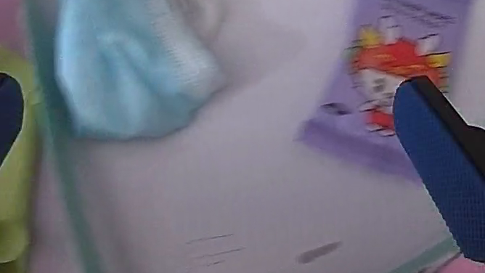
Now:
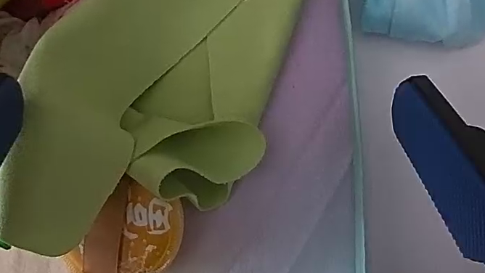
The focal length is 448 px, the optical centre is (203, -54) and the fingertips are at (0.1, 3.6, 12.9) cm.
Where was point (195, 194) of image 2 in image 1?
out of view
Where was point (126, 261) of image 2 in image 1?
out of view
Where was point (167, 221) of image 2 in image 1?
out of view
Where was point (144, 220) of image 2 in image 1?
out of view
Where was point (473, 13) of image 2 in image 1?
[159, 109]
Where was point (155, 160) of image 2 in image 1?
out of view
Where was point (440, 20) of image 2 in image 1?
[122, 125]
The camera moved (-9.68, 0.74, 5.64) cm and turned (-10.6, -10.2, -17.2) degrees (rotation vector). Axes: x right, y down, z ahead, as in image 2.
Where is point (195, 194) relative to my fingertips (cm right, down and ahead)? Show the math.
Same point in image 1: out of view, so can't triangulate
Depth by eye ≈ 12.7 cm
Right of the camera ≈ -0.3 cm
Down from the camera ≈ 7.9 cm
Offset = (right, down, depth) - fingertips = (-0.3, 7.9, 12.7) - (0.1, 3.6, 12.9) = (-0.4, 4.3, -0.2) cm
Between the fingers? no
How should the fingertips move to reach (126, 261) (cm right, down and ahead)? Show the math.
Same point in image 1: out of view, so can't triangulate
Depth by eye ≈ 11.7 cm
Right of the camera ≈ -2.5 cm
Down from the camera ≈ 10.2 cm
Offset = (right, down, depth) - fingertips = (-2.5, 10.2, 11.7) - (0.1, 3.6, 12.9) = (-2.6, 6.6, -1.2) cm
Between the fingers? no
